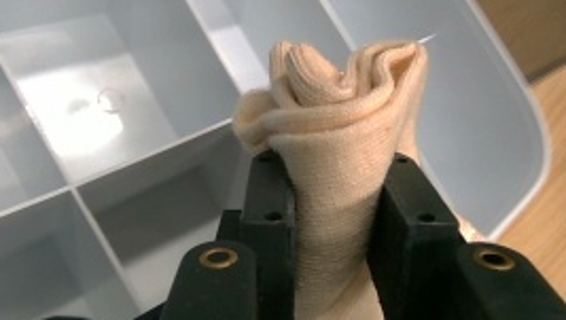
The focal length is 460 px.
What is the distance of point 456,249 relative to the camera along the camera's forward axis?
0.072 m

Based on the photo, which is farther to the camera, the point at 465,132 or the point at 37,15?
the point at 465,132

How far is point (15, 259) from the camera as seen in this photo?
14.9 centimetres

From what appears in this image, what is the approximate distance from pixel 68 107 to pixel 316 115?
12.6 centimetres

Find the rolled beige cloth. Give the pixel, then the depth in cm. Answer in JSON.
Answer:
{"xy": [344, 181], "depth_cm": 8.7}

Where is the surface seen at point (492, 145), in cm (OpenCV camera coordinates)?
(9.9, -0.7, 21.6)

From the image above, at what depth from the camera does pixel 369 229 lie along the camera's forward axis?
0.092 meters

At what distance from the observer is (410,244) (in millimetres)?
73

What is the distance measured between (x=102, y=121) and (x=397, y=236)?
14.0 centimetres

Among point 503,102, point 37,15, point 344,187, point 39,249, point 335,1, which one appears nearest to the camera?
point 344,187

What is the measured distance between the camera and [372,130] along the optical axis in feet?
0.283

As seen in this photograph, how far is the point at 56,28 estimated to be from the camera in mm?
185

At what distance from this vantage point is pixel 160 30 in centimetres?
17.3

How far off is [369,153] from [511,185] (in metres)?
0.137

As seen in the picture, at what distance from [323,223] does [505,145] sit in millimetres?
156

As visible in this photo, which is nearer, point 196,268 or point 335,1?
point 196,268

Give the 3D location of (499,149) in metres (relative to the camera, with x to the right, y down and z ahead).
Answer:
(0.101, -0.005, 0.214)

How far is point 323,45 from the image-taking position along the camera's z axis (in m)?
0.200
